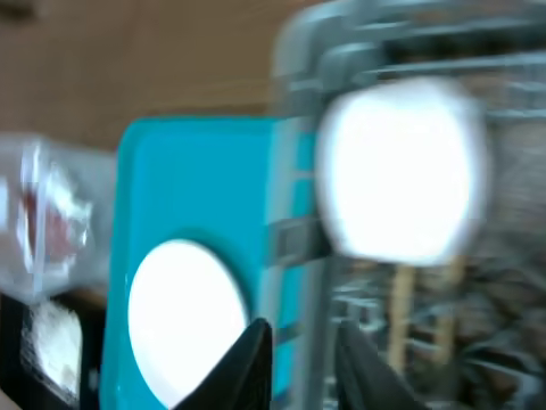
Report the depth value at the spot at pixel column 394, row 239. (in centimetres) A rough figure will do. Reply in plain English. The camera sees the spot at pixel column 394, row 239 at a depth of 19 cm.
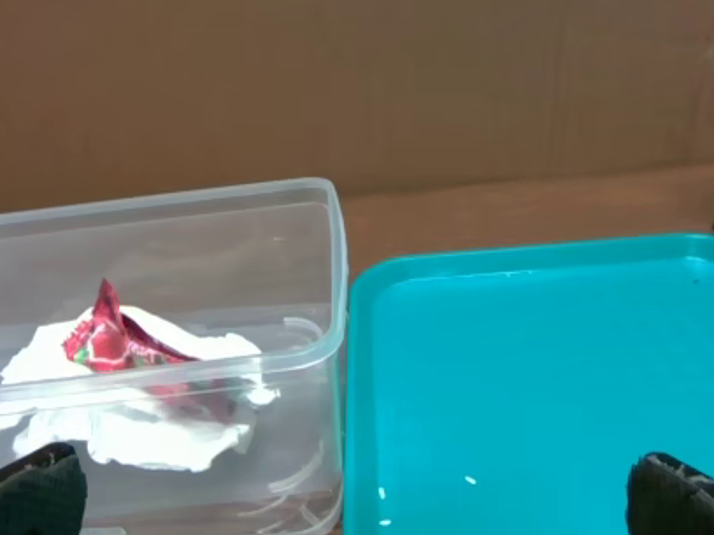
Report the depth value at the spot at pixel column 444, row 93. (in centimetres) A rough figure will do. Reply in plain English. The camera sees the spot at pixel column 444, row 93 at a depth of 56 cm.
